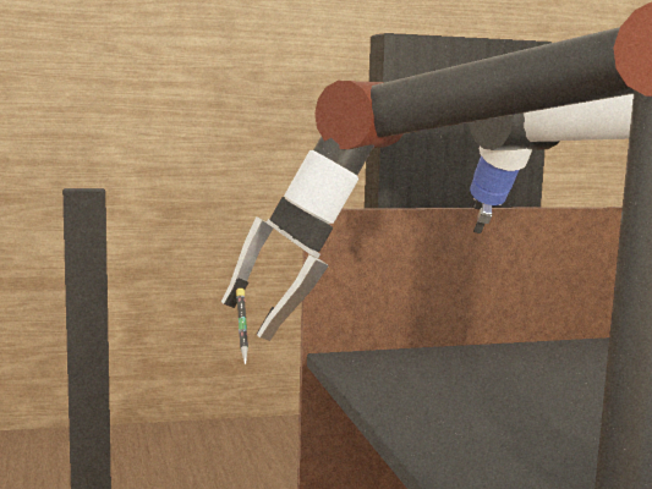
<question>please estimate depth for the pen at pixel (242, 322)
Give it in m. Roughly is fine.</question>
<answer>1.2 metres.</answer>
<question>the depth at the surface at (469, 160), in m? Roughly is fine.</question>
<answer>2.0 metres.</answer>
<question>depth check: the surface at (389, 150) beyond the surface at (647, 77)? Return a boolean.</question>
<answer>True</answer>
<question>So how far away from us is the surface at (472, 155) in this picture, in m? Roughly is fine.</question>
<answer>2.0 metres.</answer>
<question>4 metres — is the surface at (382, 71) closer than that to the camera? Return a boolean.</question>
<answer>True</answer>
